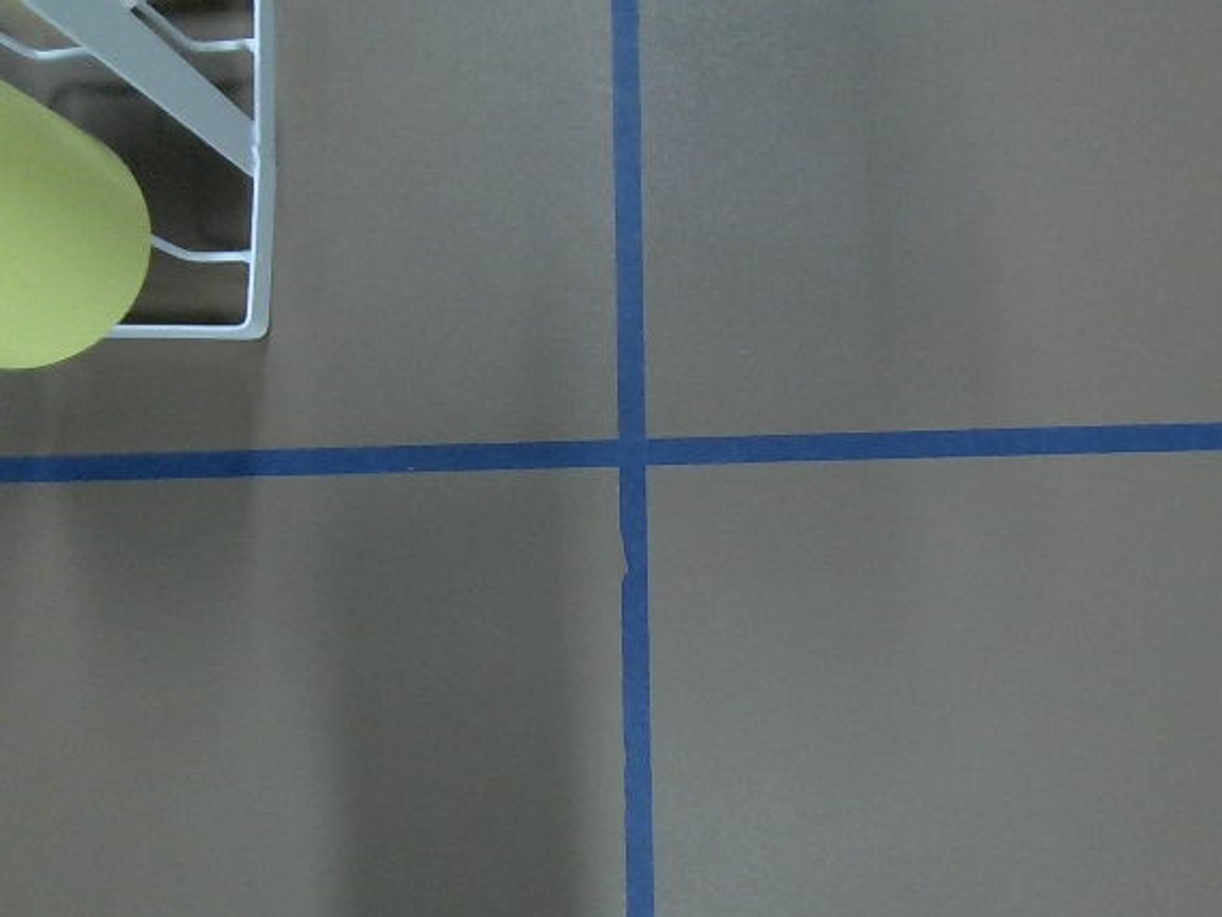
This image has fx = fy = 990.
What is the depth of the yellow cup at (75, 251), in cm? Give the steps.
Real size ≈ 6.2 cm
Opposite edges: (75, 125), (75, 354)
Size in pixels = 354 - 125 = 229 px
Depth = focal length · real size / size in pixels = 990 · 6.2 / 229 = 26.8 cm
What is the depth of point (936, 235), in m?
0.36
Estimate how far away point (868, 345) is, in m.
0.36
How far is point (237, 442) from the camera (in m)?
0.37
